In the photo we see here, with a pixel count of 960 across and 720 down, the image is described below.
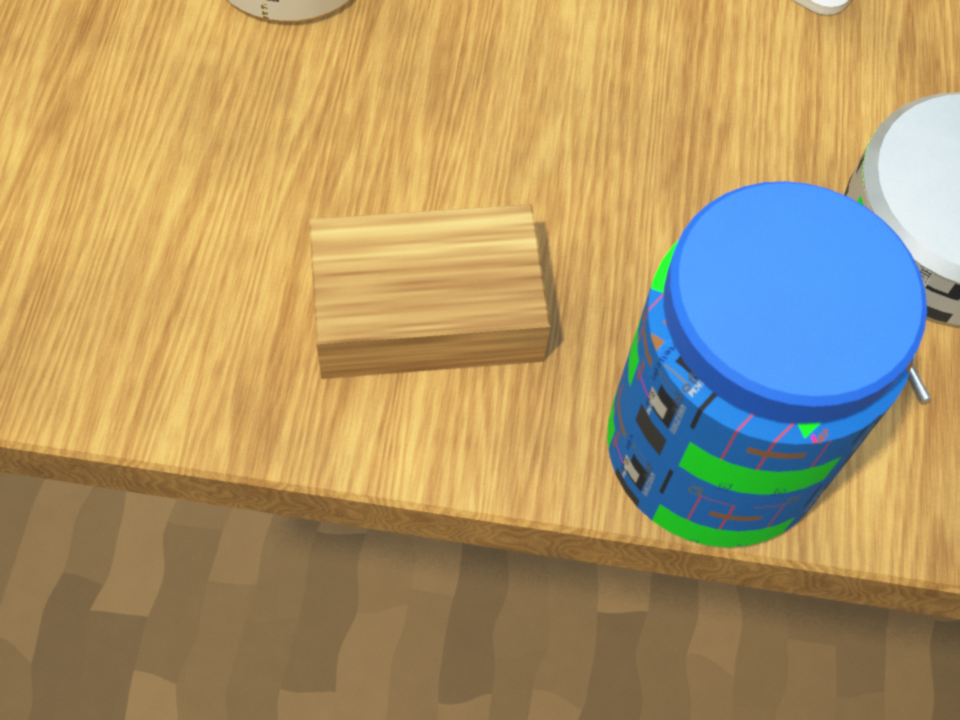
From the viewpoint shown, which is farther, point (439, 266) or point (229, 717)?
point (229, 717)

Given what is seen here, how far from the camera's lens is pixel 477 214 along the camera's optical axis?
0.460 meters

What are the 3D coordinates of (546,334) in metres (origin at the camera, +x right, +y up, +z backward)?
(0.023, 0.009, -0.446)

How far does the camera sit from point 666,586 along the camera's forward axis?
1386mm

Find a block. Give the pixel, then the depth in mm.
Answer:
[427, 291], 445 mm

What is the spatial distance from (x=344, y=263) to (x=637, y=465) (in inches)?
4.77

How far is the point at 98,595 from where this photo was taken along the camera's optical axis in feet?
4.440

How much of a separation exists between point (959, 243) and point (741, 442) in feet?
0.487

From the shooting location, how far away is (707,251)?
35.6cm

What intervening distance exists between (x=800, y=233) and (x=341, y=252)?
163 mm

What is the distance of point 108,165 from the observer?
494 mm

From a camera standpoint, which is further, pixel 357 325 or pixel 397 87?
pixel 397 87

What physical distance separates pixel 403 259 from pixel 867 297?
0.164 metres

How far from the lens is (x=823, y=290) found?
35.3 cm

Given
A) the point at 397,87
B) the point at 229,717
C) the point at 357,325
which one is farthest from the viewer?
the point at 229,717

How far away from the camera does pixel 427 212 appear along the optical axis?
0.459 m

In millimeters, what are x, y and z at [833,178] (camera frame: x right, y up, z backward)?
(137, 70, -507)

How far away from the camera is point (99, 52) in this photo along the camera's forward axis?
518mm
